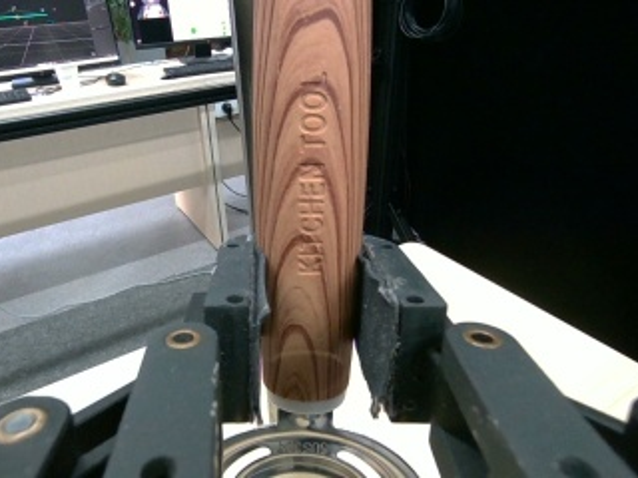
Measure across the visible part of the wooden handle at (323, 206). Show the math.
Actual size: about 2.3 cm
Edges: (254, 206), (361, 206)
Size in pixels = 361 - 254 = 107 px
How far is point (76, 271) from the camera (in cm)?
203.0
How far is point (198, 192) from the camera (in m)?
2.161
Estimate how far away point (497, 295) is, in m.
0.598
